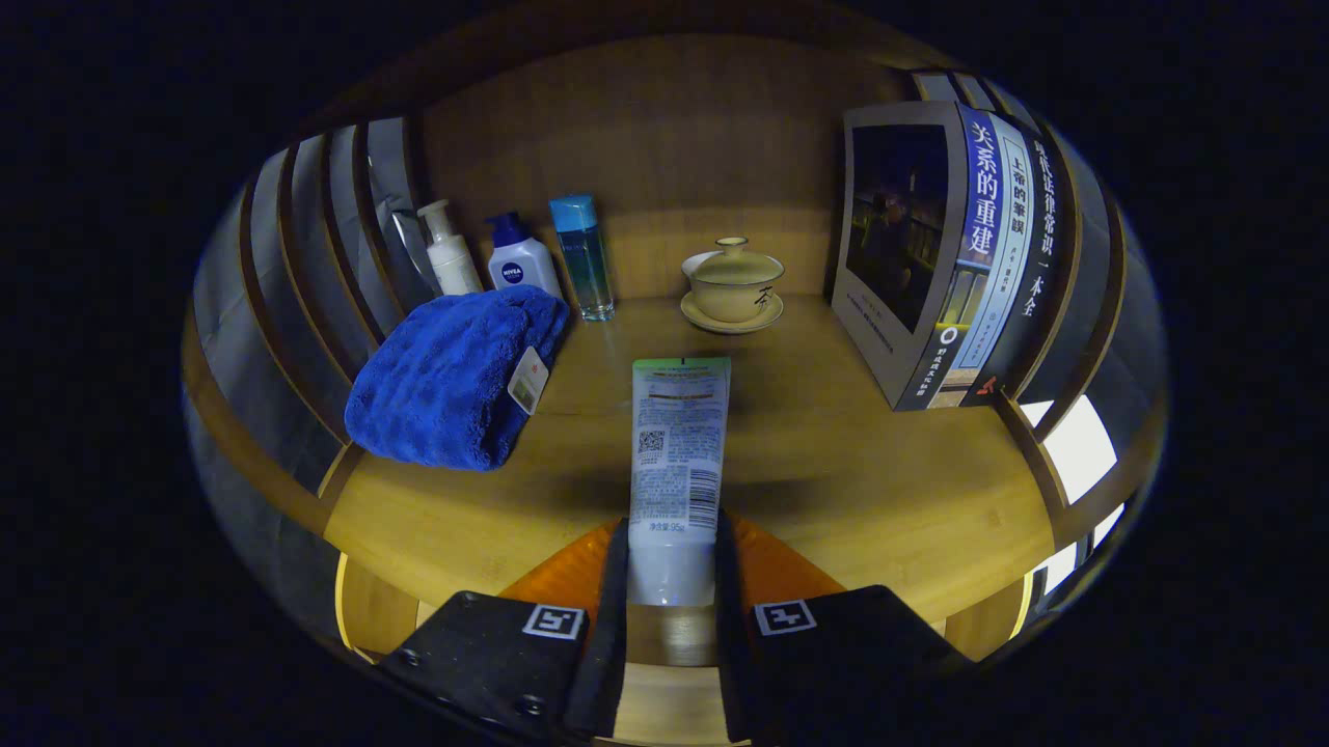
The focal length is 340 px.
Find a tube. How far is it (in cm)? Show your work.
Pixel: (676, 468)
Edges: (632, 480), (720, 482)
Apparent span = √((720 − 632)² + (482 − 480)²) = 88 px
True span ≈ 3.3 cm
Distance = focal length × true span ÷ apparent span = 340 × 3.3 ÷ 88 = 12.8 cm
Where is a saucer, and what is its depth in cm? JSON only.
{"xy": [731, 328], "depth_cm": 28.7}
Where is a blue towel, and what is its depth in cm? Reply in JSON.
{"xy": [436, 416], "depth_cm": 17.1}
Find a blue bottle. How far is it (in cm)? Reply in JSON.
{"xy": [574, 209], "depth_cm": 25.5}
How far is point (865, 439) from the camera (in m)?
0.188
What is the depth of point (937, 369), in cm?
17.1
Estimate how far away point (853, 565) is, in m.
0.127
